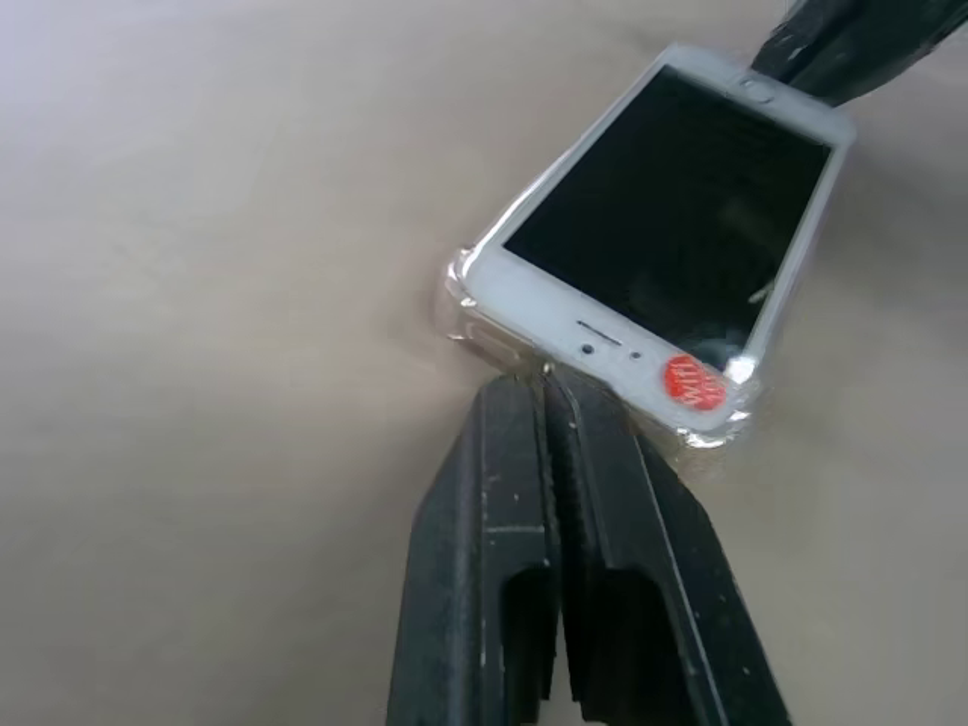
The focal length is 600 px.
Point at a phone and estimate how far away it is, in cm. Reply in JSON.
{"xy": [643, 265], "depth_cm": 12.3}
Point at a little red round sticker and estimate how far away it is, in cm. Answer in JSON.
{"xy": [693, 386], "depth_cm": 10.8}
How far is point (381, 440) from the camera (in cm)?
10.1
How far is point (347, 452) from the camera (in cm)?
9.8
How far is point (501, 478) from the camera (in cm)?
6.5
